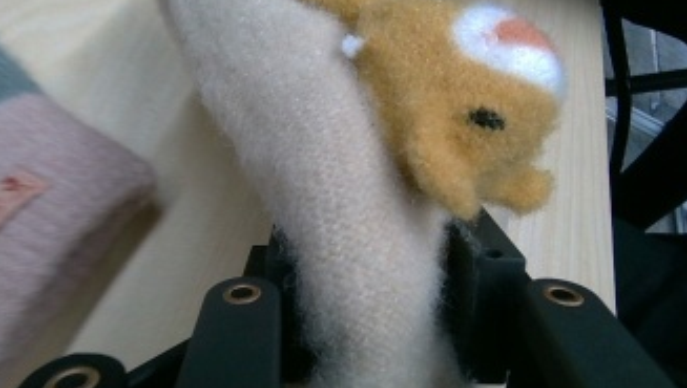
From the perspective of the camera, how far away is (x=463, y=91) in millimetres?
70

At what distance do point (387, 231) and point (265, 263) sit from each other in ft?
0.08

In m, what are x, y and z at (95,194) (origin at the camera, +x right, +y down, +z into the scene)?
(-0.069, 0.000, 0.125)

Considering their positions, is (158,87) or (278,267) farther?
(158,87)

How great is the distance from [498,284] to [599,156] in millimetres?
189

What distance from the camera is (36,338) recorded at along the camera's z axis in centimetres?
12.0

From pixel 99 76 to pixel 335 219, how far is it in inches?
5.23

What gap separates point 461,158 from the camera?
0.07m

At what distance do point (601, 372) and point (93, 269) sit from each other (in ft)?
0.43

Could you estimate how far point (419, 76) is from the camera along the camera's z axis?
7.2 cm

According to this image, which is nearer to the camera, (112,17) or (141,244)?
(141,244)

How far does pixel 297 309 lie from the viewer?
3.15 inches

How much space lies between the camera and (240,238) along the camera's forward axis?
153 mm

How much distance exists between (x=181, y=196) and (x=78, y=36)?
0.08 m

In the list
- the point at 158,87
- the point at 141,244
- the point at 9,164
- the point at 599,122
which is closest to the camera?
the point at 9,164

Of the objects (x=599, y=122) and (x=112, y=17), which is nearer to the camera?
(x=112, y=17)

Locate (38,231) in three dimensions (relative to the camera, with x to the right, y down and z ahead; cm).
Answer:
(-7.8, 1.0, 11.4)

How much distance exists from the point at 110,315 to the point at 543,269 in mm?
161

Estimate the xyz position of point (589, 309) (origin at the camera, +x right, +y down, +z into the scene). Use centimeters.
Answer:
(3.7, 1.8, 7.0)

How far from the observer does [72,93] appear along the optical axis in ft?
0.52

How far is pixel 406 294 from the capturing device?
3.04 inches

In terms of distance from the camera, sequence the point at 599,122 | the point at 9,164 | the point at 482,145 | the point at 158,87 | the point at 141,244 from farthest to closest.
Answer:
the point at 599,122
the point at 158,87
the point at 141,244
the point at 9,164
the point at 482,145

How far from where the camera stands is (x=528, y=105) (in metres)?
0.07
